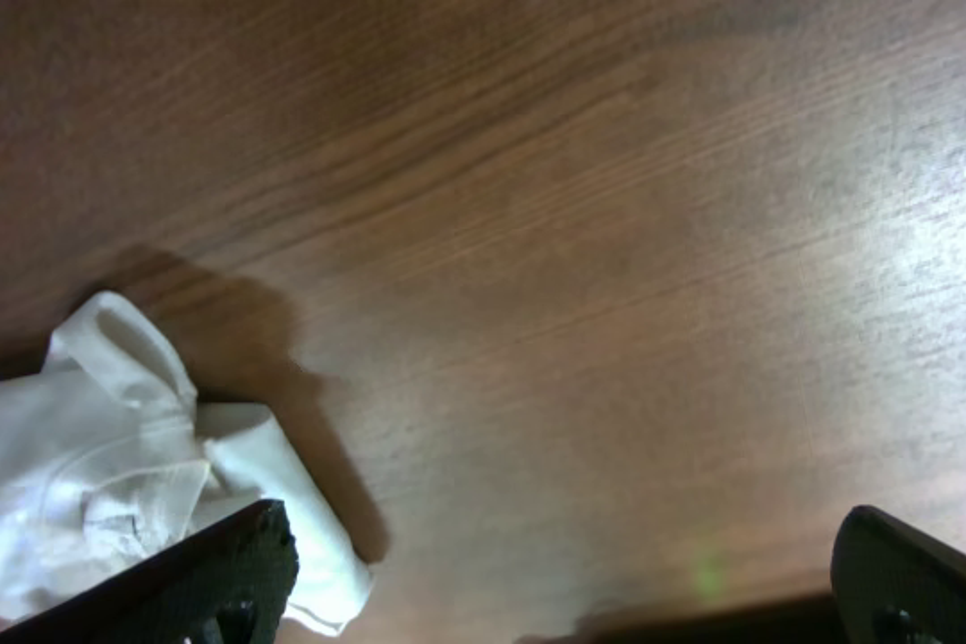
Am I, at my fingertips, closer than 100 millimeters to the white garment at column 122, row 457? no
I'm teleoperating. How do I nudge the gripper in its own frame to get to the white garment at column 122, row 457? 199 millimeters left, 92 millimeters down, 136 millimeters forward
